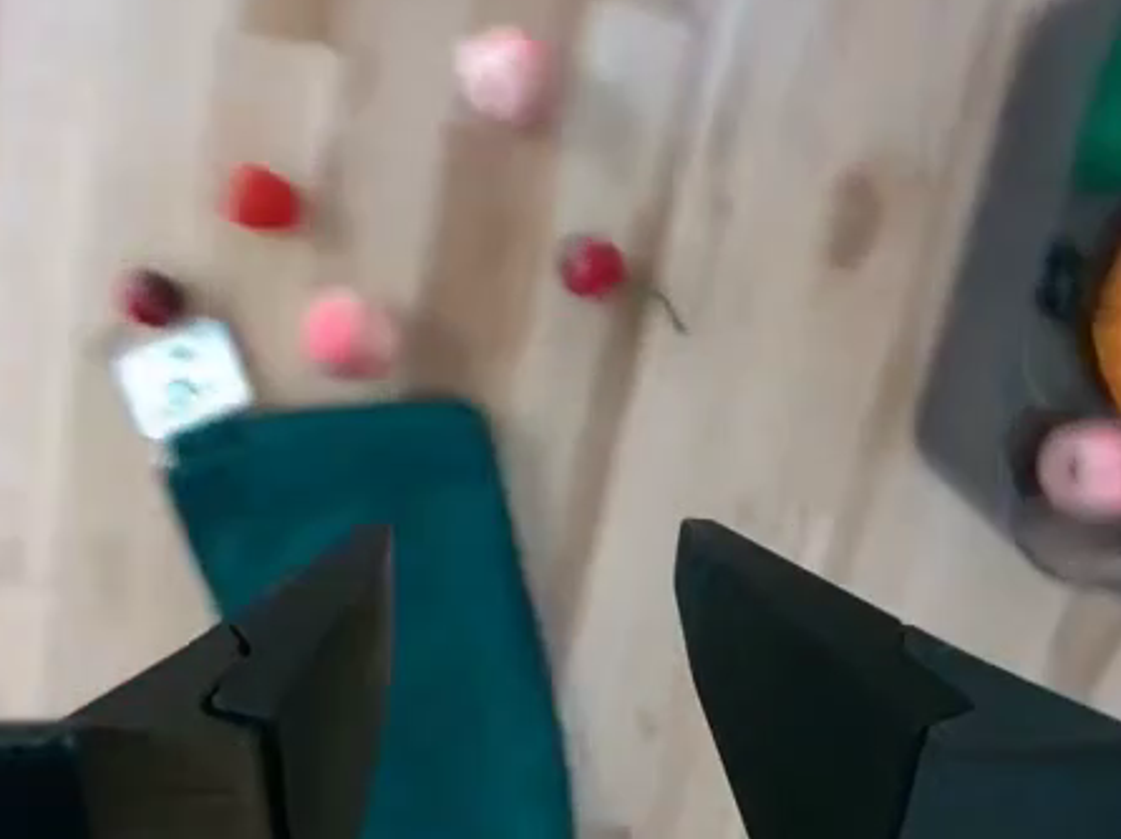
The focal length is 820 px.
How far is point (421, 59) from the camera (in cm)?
29.5
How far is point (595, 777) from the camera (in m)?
0.343
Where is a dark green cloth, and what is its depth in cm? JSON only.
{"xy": [283, 477], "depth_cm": 31.5}
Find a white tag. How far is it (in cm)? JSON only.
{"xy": [182, 376], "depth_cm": 32.2}
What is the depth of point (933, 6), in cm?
27.9
